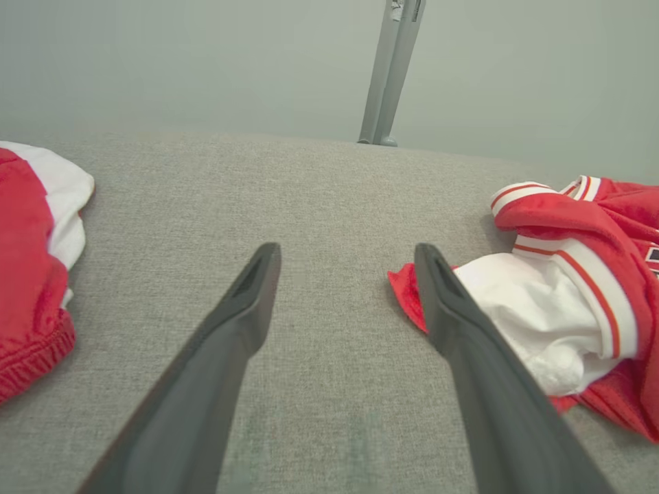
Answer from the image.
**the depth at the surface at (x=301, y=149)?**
0.365 metres

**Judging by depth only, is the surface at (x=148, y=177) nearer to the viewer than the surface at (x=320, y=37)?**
Yes

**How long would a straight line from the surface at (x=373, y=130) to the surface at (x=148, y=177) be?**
0.526 metres

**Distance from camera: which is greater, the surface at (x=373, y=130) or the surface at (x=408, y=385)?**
The surface at (x=373, y=130)

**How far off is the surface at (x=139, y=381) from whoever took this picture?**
0.162 metres

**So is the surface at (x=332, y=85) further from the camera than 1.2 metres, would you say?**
No

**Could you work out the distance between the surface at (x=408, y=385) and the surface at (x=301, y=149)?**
0.269 metres

